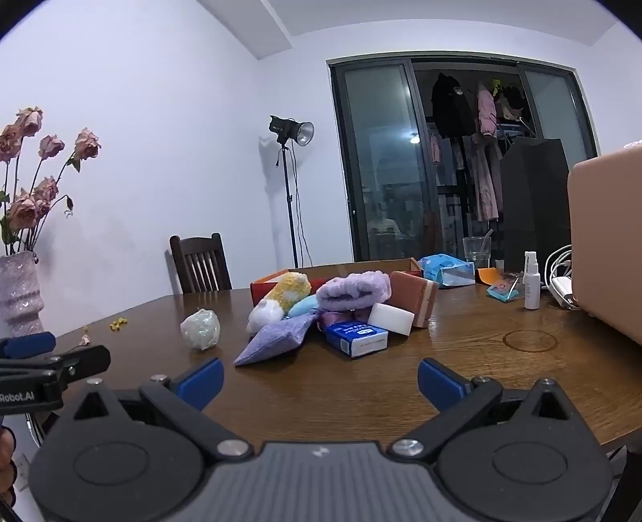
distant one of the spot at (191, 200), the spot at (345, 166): spot at (345, 166)
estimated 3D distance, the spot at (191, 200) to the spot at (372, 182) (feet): 5
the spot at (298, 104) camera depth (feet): 7
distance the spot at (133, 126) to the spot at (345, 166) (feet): 5
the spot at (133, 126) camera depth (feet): 3
